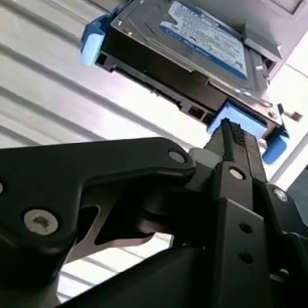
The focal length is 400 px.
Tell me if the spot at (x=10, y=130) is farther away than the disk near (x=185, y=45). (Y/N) Y
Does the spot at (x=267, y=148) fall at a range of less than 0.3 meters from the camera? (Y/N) Y
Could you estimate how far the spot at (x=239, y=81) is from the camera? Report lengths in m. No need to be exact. 0.22 meters
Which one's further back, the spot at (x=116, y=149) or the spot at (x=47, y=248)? The spot at (x=116, y=149)
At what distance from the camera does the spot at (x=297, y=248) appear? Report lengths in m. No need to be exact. 0.09 meters
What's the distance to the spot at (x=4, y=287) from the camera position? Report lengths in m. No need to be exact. 0.07 meters
